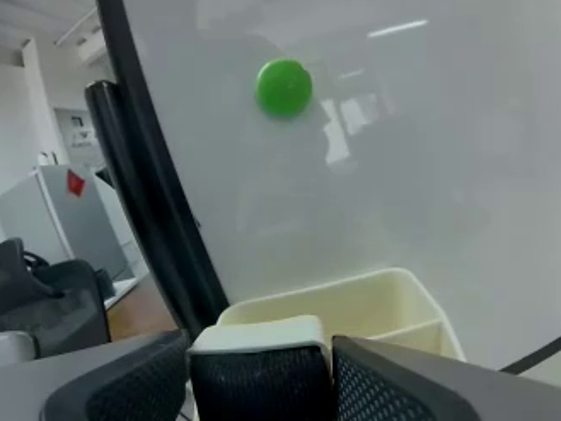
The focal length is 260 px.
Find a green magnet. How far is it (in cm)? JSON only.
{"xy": [283, 86], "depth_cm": 13.9}
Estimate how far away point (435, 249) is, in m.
0.149
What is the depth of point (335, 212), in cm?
15.1
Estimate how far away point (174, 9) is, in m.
0.140
